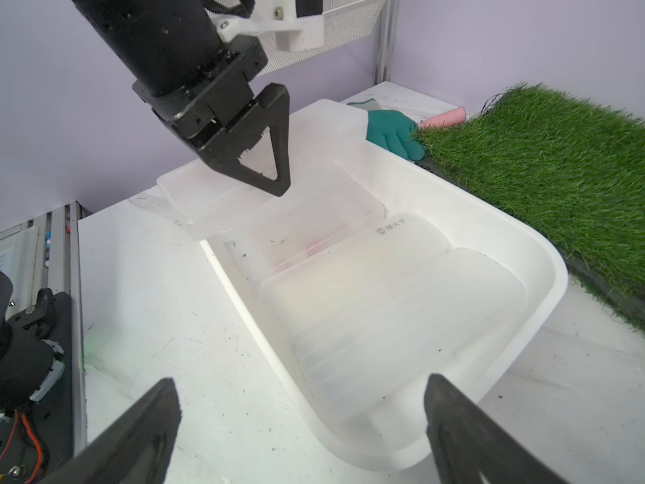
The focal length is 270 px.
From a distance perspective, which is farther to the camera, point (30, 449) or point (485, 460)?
point (30, 449)

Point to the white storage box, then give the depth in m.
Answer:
[542,268], 0.247 m

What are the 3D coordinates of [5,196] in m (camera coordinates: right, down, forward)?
(-0.522, -0.069, 0.394)

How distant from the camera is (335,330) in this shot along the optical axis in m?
0.262

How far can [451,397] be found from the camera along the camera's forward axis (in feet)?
0.278

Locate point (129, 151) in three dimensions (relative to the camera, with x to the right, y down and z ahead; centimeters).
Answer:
(-35.9, -15.7, 46.6)

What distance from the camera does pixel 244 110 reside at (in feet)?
0.526

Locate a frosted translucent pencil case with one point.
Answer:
(199, 201)

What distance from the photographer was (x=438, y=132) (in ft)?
1.511

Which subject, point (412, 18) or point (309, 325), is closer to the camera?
point (309, 325)

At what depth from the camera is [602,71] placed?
1.368 feet

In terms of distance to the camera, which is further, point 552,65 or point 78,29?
point 552,65

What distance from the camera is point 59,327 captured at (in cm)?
29.2

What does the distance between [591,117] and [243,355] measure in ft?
1.807

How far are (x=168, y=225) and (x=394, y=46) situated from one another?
2.076ft

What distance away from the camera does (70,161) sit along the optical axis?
420 mm

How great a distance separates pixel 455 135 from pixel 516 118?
9.2 cm

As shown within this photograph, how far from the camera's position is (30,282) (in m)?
0.342

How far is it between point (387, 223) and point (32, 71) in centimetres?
52.8
